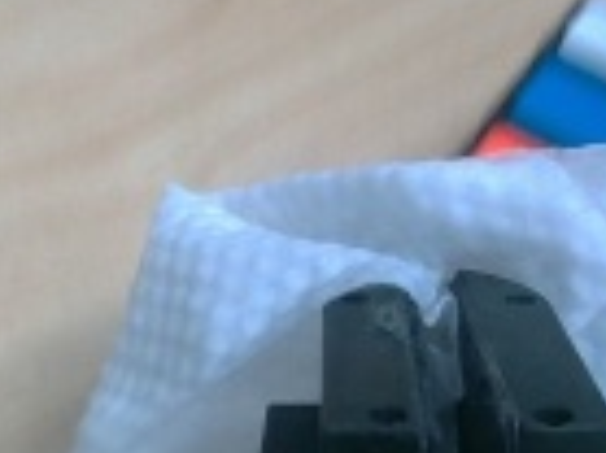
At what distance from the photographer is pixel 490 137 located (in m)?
0.119

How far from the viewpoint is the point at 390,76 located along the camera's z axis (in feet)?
0.690

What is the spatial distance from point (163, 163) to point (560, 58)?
0.271 feet

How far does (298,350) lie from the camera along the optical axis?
3.63 inches

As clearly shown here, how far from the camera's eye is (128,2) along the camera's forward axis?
0.214 meters

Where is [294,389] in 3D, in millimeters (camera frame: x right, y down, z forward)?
(-1, 16, 91)

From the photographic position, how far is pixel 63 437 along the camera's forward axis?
145mm

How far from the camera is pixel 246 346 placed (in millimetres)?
94

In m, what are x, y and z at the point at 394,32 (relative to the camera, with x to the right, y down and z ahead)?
(0.021, -0.044, 0.220)

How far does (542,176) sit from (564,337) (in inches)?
0.66

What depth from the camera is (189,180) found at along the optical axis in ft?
0.599

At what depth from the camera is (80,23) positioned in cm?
20.6

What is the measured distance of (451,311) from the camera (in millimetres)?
88

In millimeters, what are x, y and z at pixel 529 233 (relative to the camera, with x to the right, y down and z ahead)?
(21, 1, 88)
